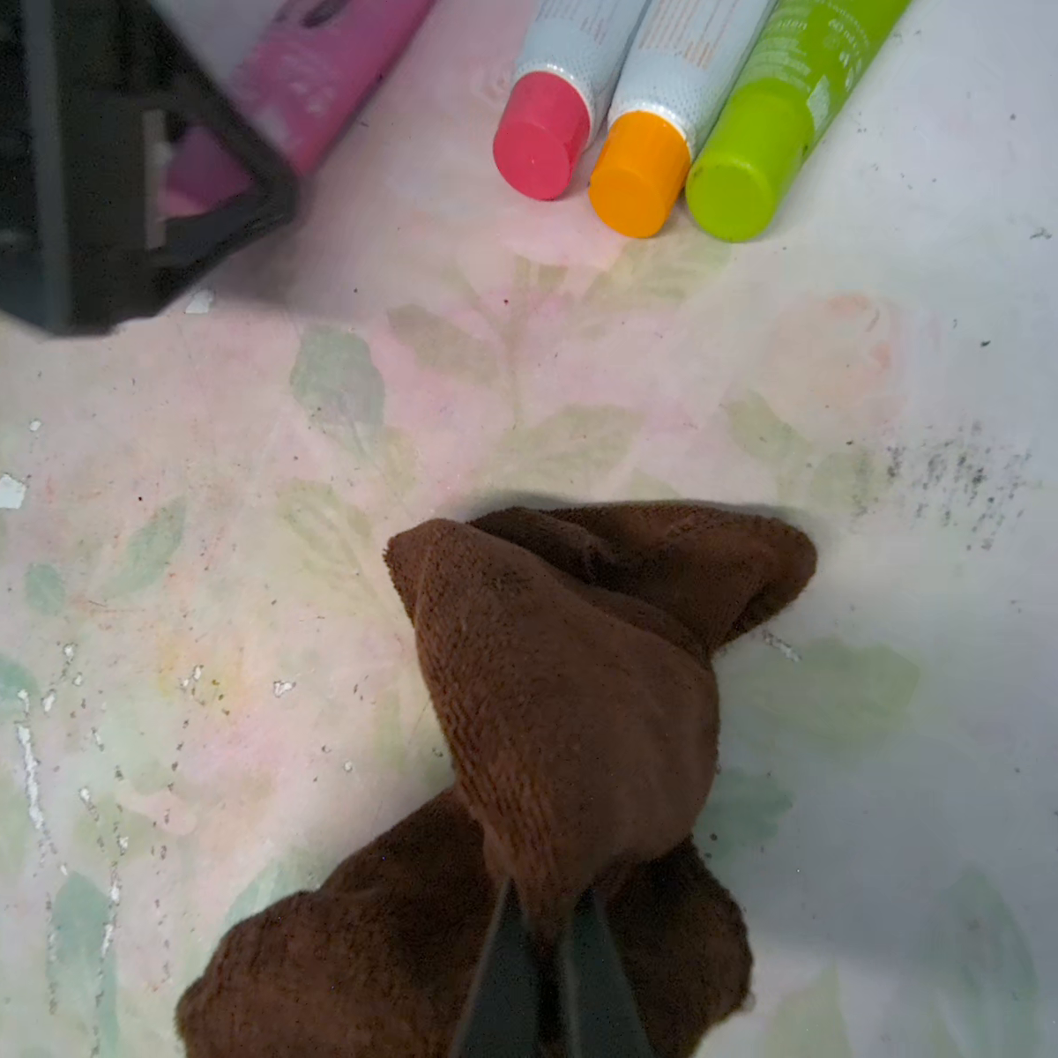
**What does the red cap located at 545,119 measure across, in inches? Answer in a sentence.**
The width across the red cap located at 545,119 works out to 1.1 in.

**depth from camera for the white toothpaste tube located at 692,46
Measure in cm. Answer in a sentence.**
In this image, the depth of the white toothpaste tube located at 692,46 is roughly 18.5 cm.

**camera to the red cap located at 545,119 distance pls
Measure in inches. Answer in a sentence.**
The red cap located at 545,119 sits 7.4 in from the camera.

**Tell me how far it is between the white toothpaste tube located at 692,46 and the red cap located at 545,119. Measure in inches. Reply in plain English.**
Straight-line distance, the white toothpaste tube located at 692,46 to the red cap located at 545,119: 2.0 in.

